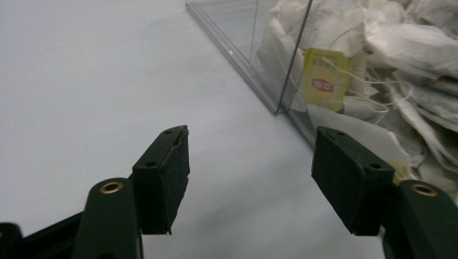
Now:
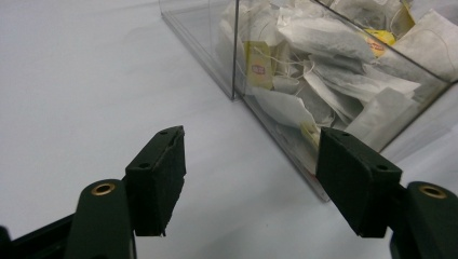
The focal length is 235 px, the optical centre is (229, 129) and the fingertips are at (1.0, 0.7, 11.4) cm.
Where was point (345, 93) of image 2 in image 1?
[450, 128]
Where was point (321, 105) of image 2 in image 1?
[410, 138]
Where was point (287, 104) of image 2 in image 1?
[368, 135]
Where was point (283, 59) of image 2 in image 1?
[361, 76]
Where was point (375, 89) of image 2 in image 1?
out of view
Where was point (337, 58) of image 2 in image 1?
[442, 81]
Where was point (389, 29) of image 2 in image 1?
out of view
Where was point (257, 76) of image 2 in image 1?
[319, 92]
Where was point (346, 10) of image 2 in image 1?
[432, 14]
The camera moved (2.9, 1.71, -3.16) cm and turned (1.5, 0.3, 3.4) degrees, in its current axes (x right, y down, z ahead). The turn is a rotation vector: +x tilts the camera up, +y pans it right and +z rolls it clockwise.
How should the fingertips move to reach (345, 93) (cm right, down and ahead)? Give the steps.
In image 1: (450, 128)
Lens distortion: small
Without the rotation = (450, 128) rotated by (-1.5, -0.3, -3.4) degrees = (447, 121)
Parallax in x = 447 - 345 = 102 px
Pixels from centre = 447 - 229 = 218 px
Depth = (focal length · move right - pixels from centre · move ahead) / parallax = (235 · 2.9 - 218 · (-3.16)) / 102 = (681.5 - (-688.88)) / 102 = 1370.38 / 102 = 13.4 cm
Right of the camera = (x - centre x) · depth / focal length = (345 - 229) · 13.4 / 235 = 6.6 cm
Down from the camera = (y - centre y) · depth / focal length = (93 - 129) · 13.4 / 235 = -2.1 cm
Offset = (right, down, depth) - fingertips = (6.6, -2.1, 13.4) - (1.0, 0.7, 11.4) = (5.6, -2.8, 2.0) cm
Between the fingers? no
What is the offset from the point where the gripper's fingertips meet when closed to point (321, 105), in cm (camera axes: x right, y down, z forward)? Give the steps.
In image 1: (410, 138)
Lens distortion: small
Without the rotation = (410, 138) rotated by (-1.5, -0.3, -3.4) degrees = (409, 133)
Parallax in x = 409 - 321 = 88 px
Pixels from centre = 409 - 229 = 180 px
Depth = (focal length · move right - pixels from centre · move ahead) / parallax = (235 · 2.9 - 180 · (-3.16)) / 88 = (681.5 - (-568.8)) / 88 = 1250.3 / 88 = 14.2 cm
Right of the camera = (x - centre x) · depth / focal length = (321 - 229) · 14.2 / 235 = 5.6 cm
Down from the camera = (y - centre y) · depth / focal length = (105 - 129) · 14.2 / 235 = -1.5 cm
Offset = (right, down, depth) - fingertips = (5.6, -1.5, 14.2) - (1.0, 0.7, 11.4) = (4.6, -2.2, 2.8) cm
Between the fingers? no
